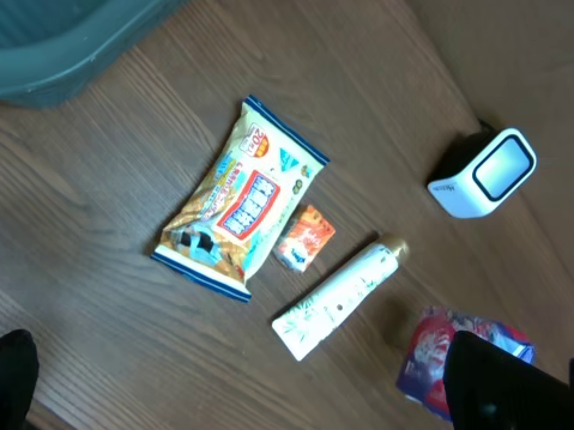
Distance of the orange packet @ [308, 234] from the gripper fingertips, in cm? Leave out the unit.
41.3
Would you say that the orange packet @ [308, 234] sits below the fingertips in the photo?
no
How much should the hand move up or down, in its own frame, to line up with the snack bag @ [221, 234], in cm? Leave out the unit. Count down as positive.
15.1
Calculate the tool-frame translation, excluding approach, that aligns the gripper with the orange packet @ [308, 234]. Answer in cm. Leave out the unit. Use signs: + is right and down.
[9.4, 16.8]
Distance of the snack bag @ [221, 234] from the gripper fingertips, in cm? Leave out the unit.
36.7
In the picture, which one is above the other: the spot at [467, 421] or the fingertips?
the fingertips
